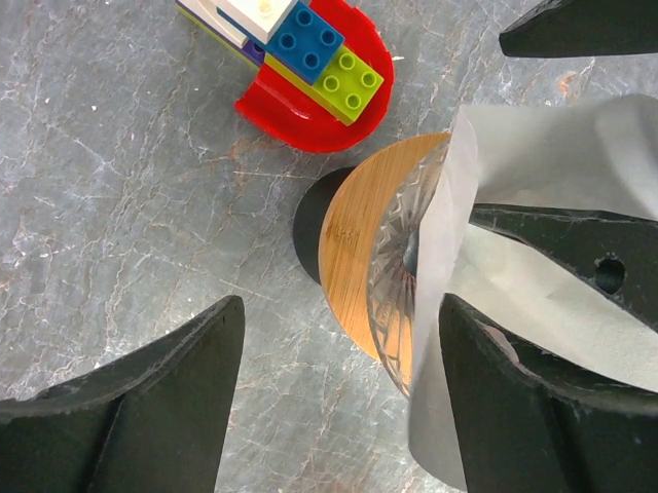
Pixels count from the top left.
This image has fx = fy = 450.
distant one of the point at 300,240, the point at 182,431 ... the point at 300,240
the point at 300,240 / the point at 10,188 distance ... 180 mm
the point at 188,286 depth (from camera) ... 302 mm
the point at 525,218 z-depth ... 123 mm
